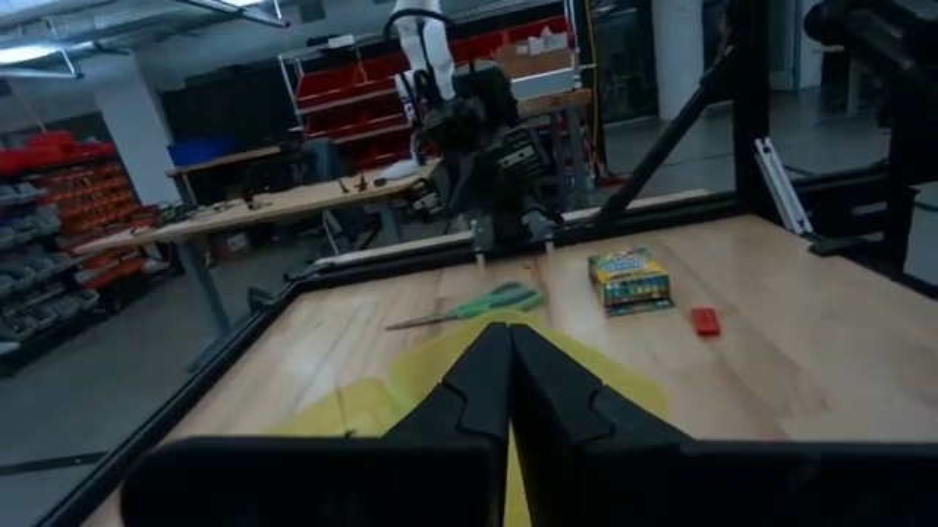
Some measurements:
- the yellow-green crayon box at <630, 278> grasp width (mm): 77
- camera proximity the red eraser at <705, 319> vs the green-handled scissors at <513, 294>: red eraser
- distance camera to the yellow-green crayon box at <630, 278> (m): 0.52
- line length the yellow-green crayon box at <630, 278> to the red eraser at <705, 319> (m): 0.09
